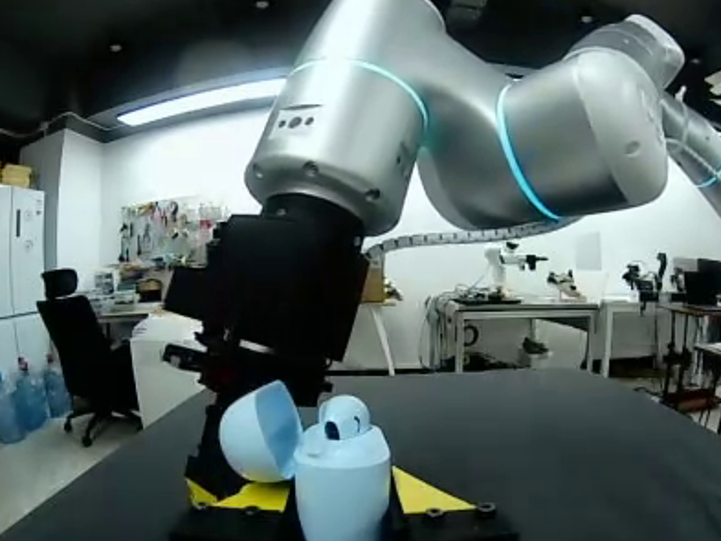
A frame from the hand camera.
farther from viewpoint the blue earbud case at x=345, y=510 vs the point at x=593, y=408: The point at x=593, y=408
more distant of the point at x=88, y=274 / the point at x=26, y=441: The point at x=88, y=274
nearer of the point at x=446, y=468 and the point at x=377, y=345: The point at x=446, y=468
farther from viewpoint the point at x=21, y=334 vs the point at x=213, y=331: The point at x=21, y=334
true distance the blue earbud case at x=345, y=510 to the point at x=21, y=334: 136.1 inches
